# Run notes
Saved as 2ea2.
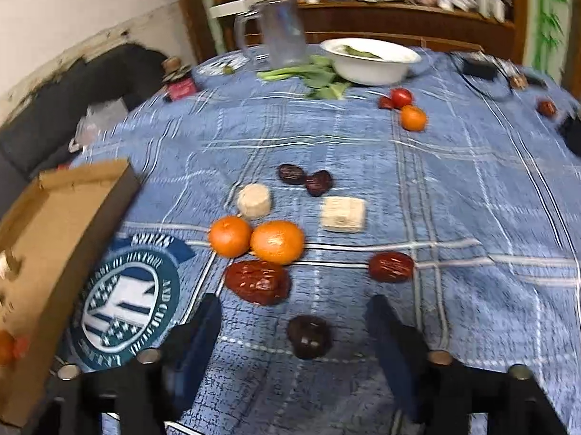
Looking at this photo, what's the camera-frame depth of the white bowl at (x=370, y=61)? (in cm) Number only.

35.3

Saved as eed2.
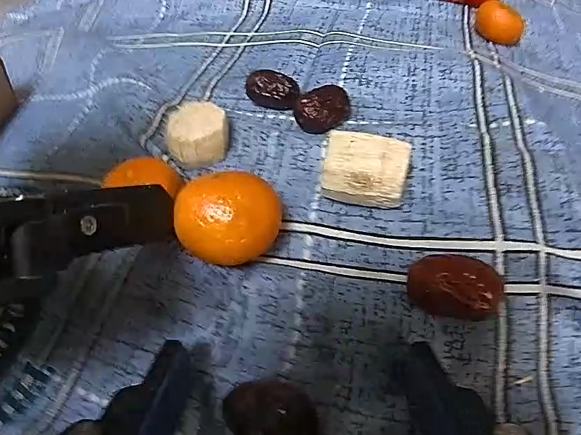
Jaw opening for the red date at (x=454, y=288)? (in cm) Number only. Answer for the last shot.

1.9

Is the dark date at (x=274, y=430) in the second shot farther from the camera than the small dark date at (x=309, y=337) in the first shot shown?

no

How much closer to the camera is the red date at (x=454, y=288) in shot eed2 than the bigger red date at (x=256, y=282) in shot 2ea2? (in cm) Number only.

5.6

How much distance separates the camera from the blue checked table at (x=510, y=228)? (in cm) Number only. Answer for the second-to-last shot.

19.1

